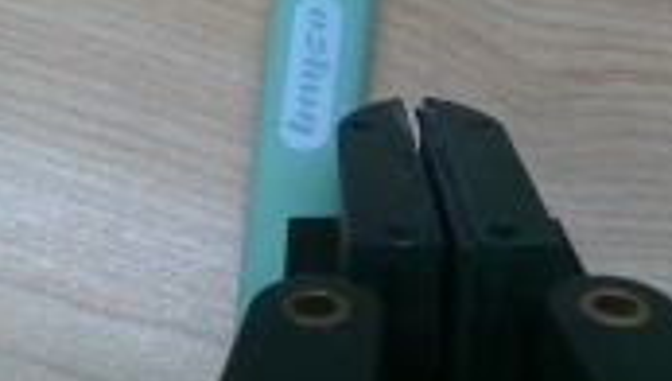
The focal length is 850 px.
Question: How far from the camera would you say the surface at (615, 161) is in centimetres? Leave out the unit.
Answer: 12.4

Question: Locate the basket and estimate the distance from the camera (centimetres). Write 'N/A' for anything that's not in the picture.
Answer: N/A

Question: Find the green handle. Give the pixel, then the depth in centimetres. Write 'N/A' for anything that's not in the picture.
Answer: (304, 91), 10.6 cm

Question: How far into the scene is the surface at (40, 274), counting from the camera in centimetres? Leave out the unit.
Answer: 11.9

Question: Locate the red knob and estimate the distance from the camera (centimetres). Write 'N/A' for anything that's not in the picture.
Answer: N/A

